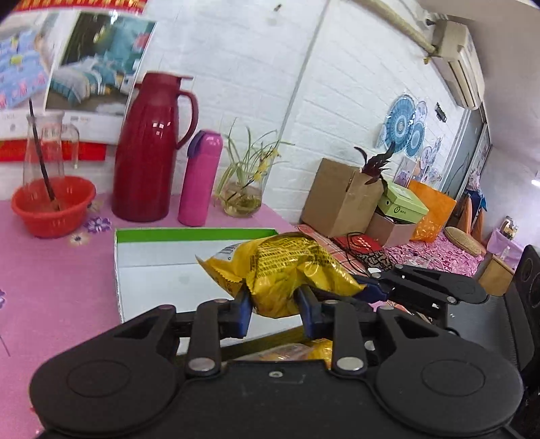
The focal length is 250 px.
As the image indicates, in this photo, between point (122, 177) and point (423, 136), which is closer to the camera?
point (122, 177)

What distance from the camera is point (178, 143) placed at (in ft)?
1.482

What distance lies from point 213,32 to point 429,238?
4.447ft

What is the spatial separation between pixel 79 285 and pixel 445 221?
4.974 ft

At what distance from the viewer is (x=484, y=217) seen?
249.4cm

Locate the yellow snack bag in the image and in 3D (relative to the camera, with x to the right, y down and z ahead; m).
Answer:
(287, 270), at (0.006, 0.023, 0.143)

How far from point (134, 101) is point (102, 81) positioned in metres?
0.099

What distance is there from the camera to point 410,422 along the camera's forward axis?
1.39 inches

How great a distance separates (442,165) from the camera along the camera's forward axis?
1.612m

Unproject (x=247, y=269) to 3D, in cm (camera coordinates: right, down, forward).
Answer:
(-1.6, 2.2, 14.3)

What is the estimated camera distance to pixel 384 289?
16.8 cm

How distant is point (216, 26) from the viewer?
42.7 cm

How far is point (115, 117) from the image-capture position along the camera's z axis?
0.405 m

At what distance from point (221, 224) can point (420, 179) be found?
144.4cm

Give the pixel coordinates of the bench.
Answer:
(51, 287)

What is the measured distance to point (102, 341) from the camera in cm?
5.9

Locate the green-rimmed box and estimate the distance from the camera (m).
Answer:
(189, 267), 0.389 m

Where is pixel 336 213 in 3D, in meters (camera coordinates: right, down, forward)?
(0.203, -0.060, 0.828)

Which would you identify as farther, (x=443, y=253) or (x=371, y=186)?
(x=443, y=253)

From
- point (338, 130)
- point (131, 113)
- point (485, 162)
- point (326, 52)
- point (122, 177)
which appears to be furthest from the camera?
point (485, 162)
